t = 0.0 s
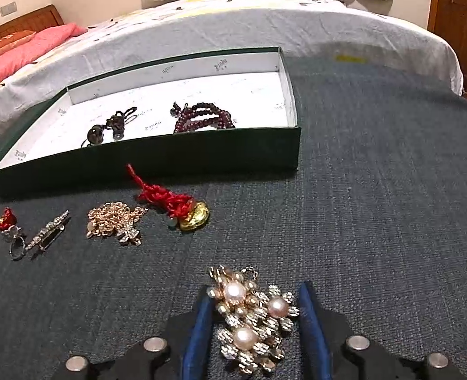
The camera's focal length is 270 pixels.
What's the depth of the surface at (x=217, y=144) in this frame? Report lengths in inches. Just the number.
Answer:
6.8
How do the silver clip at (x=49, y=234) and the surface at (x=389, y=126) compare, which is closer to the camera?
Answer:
silver clip at (x=49, y=234)
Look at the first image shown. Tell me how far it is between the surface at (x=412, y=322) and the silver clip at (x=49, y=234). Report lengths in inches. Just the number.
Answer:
9.2
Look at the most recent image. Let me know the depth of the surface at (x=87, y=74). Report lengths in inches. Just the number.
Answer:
21.3
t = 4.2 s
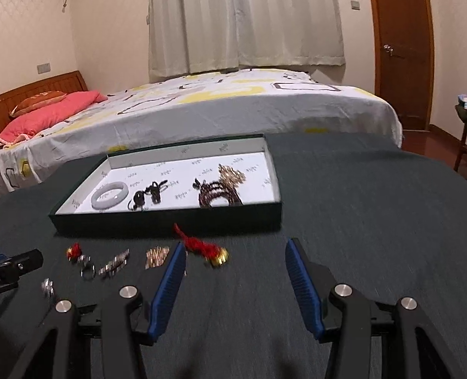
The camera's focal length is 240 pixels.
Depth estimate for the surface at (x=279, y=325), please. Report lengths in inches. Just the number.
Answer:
6.1
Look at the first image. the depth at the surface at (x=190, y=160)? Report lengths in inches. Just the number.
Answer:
7.2
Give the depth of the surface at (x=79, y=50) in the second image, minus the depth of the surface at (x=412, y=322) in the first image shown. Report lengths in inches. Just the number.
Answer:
62.7
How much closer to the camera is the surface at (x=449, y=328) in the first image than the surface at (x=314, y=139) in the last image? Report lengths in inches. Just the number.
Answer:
16.3
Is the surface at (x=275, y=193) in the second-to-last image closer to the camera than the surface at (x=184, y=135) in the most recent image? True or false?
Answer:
true
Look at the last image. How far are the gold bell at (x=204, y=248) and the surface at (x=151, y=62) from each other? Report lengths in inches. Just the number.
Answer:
81.4
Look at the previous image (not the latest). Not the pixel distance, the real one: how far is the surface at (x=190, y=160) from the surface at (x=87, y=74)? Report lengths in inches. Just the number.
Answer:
21.5
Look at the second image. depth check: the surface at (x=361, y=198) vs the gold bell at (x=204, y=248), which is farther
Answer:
surface at (x=361, y=198)
